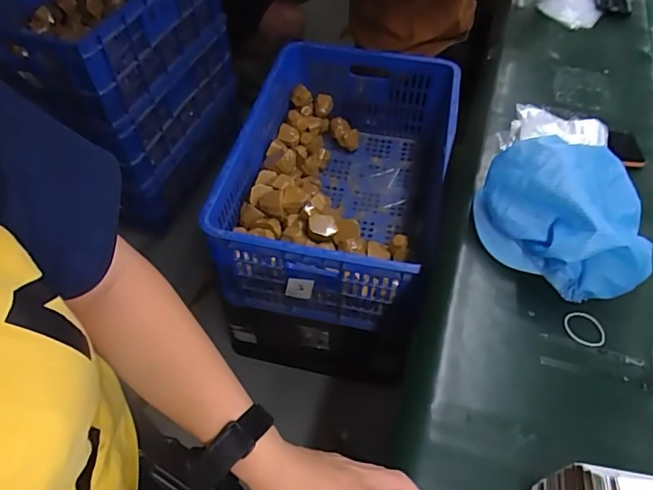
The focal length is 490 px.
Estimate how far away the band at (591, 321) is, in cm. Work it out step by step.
Opposite edges: (563, 319), (606, 338)
Actual size ≈ 5.9 cm
Apparent size = √((606 − 563)² + (338 − 319)²) = 47 px
Distance from the camera = focal length × actual size / apparent size = 490 × 5.9 / 47 = 61.5 cm
